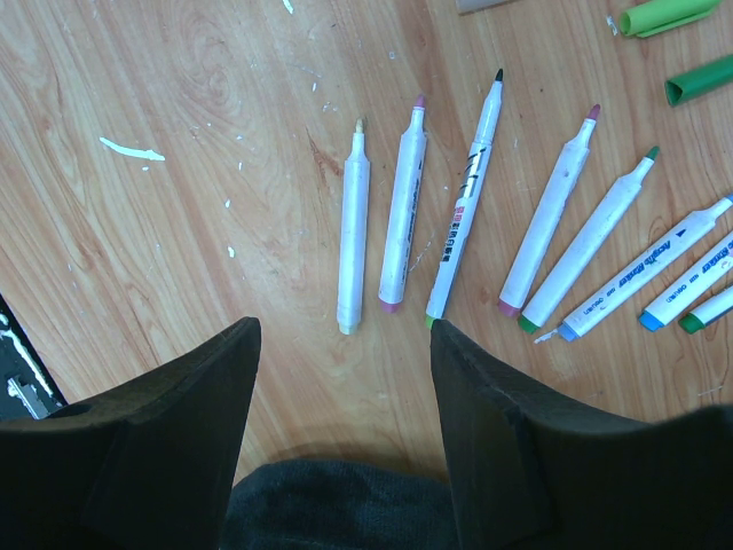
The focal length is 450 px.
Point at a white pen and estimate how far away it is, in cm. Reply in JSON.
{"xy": [357, 165], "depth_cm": 22.0}
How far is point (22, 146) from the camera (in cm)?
22.9
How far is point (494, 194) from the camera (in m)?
0.231
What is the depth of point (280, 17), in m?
0.209
